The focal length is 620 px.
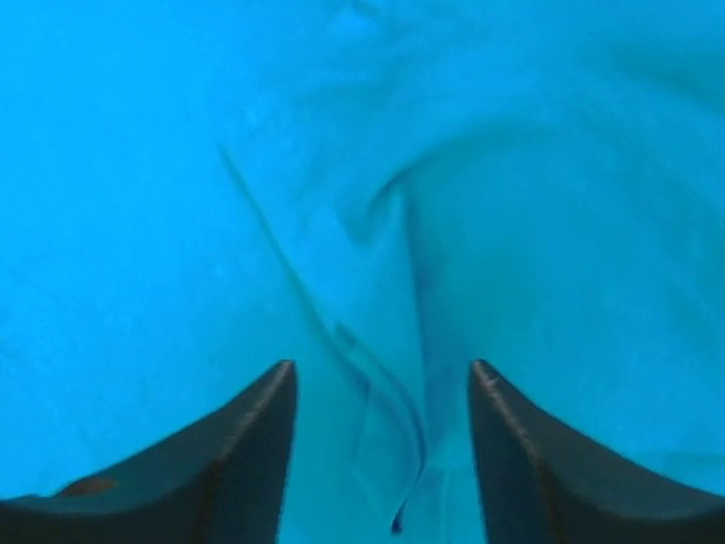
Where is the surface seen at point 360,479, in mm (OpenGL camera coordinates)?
(-1, -75, -220)

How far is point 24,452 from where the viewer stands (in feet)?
0.808

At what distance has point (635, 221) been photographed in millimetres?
195

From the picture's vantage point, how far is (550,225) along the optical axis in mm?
201

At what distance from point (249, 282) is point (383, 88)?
0.083 meters

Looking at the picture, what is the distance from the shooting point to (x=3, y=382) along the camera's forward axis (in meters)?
0.245

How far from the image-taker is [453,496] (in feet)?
0.699

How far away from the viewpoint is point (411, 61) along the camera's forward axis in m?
0.208

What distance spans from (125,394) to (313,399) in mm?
75

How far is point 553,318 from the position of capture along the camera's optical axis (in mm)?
202

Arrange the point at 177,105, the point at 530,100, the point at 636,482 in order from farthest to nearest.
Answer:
the point at 177,105
the point at 530,100
the point at 636,482

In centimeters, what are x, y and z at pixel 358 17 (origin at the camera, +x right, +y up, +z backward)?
(-0.1, 8.7, -21.3)

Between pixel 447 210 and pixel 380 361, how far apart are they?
0.188 feet

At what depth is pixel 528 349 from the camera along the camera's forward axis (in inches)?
8.05

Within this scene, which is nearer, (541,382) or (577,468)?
(577,468)

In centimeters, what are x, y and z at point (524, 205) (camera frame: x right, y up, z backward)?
(5.3, 2.2, -20.2)

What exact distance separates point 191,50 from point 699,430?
21.9 cm

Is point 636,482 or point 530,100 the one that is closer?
point 636,482

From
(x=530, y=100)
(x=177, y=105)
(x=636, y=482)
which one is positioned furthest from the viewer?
(x=177, y=105)

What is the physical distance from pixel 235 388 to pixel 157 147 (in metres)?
0.093

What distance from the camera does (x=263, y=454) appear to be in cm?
10.7

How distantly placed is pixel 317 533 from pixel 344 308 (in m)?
0.085

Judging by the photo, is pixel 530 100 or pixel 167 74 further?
pixel 167 74
